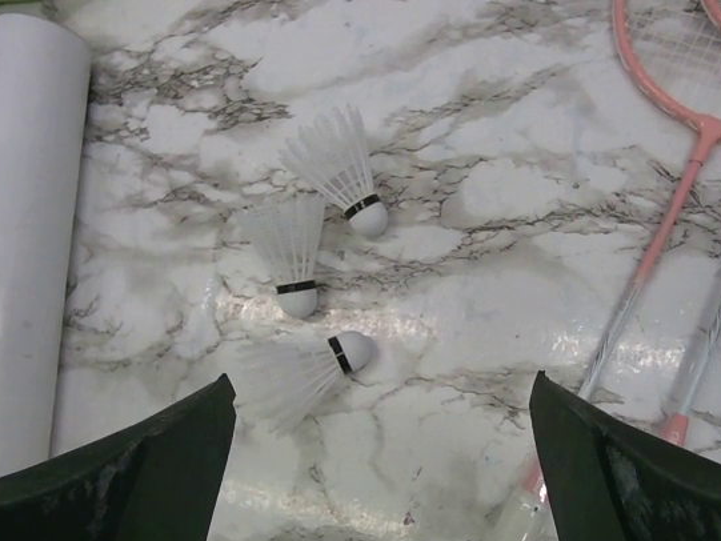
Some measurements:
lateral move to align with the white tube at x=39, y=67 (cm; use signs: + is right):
-25.8
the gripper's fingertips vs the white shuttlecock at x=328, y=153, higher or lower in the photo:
lower
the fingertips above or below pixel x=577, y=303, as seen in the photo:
below
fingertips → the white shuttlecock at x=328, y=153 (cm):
24.6
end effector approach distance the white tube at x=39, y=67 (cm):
30.9
